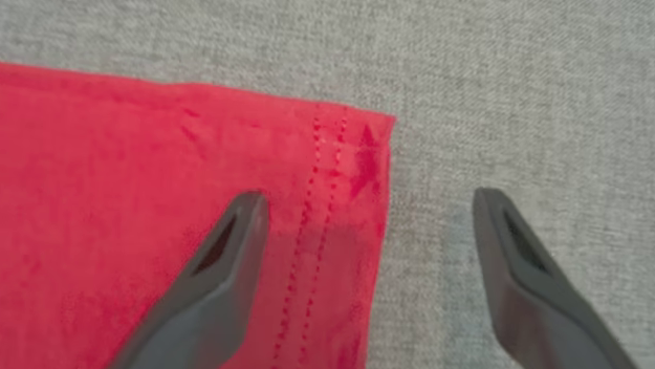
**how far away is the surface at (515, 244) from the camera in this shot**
roughly 91 mm

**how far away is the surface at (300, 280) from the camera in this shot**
roughly 107 mm

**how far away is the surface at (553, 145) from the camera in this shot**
roughly 124 mm

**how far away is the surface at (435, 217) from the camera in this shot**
roughly 117 mm

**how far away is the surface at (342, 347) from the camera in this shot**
roughly 108 mm

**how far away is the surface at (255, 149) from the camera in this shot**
roughly 108 mm

